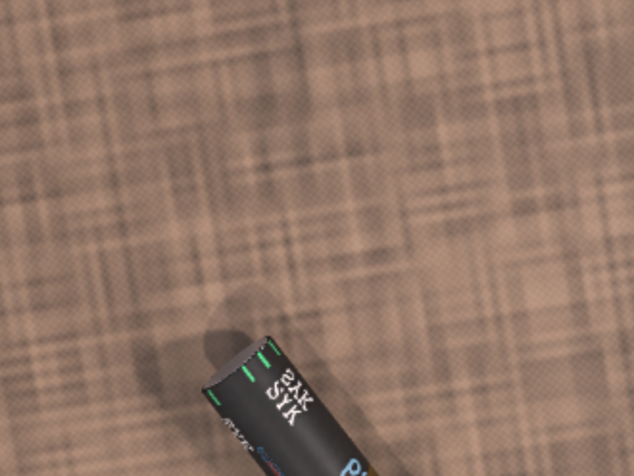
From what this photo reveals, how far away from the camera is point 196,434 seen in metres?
0.210

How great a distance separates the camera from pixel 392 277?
0.207 meters

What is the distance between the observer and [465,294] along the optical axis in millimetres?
207

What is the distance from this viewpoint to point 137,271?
206 millimetres

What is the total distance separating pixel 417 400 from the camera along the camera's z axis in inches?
8.25

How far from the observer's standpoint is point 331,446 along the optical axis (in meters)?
0.192
